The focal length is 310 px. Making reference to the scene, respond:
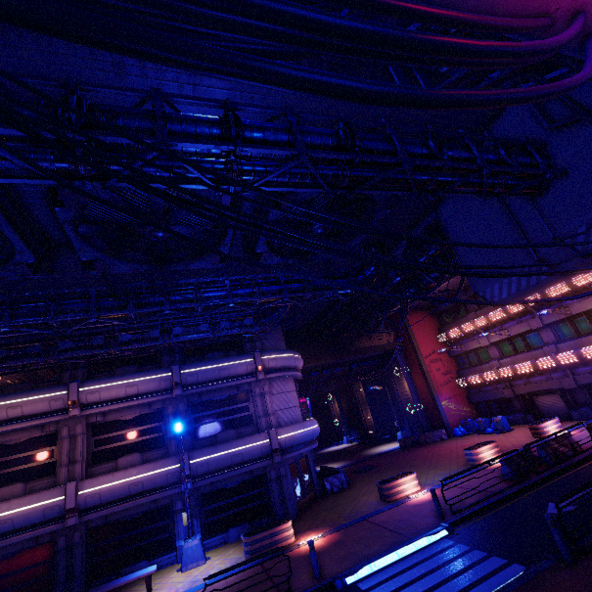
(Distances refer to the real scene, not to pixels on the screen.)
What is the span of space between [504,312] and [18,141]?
31.3m

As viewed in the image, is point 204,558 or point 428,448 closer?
point 204,558

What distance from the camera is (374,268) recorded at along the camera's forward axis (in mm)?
16591

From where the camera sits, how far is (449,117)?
1025 cm

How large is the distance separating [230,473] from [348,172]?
16.5 metres

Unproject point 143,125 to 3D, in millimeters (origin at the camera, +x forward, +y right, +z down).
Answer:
(5260, -2601, -2903)

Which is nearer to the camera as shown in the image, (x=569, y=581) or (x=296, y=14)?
(x=296, y=14)

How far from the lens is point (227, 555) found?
1469 centimetres

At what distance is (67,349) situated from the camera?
14737 millimetres

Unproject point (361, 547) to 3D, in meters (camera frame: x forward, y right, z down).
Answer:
(12.05, 2.48, 9.53)

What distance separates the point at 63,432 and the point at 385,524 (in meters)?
15.9

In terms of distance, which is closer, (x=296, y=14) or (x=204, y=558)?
(x=296, y=14)

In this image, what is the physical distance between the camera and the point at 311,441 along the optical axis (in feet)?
66.3

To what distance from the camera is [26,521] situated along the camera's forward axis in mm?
13631

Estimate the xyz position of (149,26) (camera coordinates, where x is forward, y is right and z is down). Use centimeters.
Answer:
(251, -120, -220)

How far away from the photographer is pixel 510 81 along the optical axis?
356 inches

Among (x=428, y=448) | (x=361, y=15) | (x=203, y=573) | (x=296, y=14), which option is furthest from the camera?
(x=428, y=448)

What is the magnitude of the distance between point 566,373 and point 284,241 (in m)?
30.4

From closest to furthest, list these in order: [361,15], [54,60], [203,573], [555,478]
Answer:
[361,15]
[54,60]
[203,573]
[555,478]

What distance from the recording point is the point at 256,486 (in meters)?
17.9

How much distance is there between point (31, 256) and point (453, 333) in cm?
3317

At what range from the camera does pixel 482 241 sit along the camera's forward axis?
43.4 ft

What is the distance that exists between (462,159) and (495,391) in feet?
91.5
